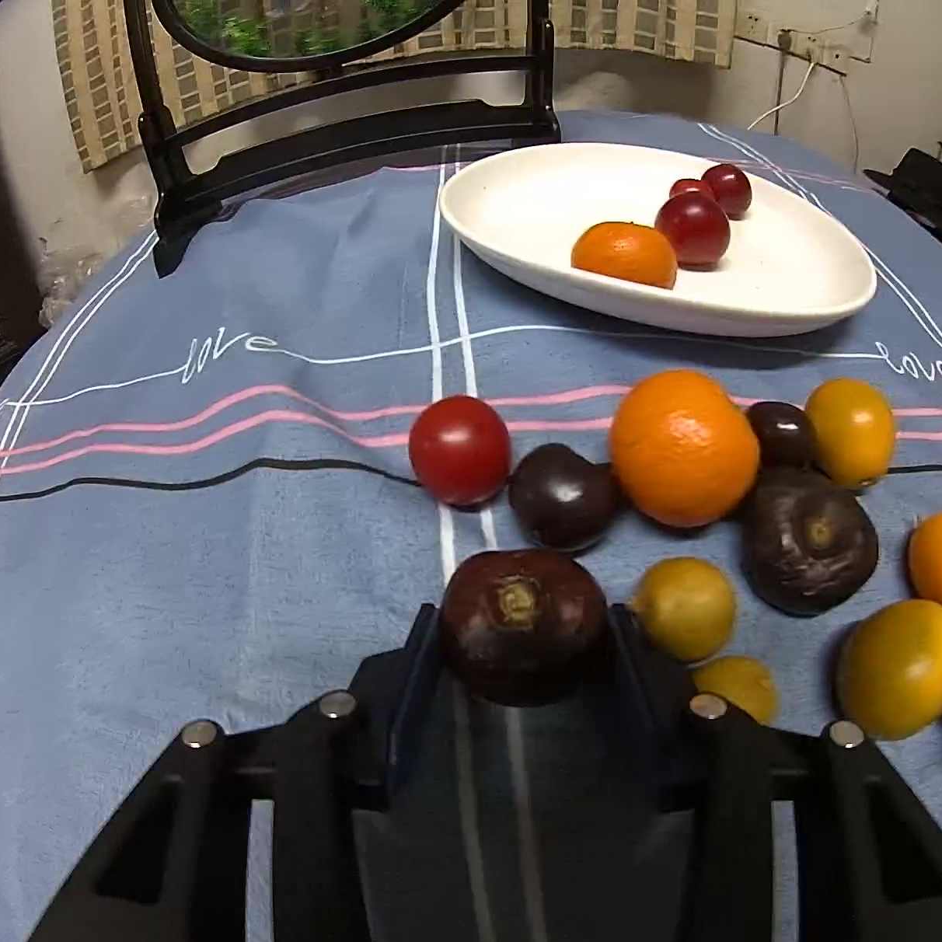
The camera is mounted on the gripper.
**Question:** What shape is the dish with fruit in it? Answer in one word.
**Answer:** Oval

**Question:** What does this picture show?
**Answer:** A black gripper is at a dark round fruit on a cloth-covered table, with other colourful fruits and a dish nearby.

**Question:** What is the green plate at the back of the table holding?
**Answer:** The plate is white, and it holds fruit.

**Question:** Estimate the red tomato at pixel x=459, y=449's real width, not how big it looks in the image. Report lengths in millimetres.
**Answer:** roughly 30 millimetres

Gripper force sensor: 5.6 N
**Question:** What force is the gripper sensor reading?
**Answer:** 5.6 N

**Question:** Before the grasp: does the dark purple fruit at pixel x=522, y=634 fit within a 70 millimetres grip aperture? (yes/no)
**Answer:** yes

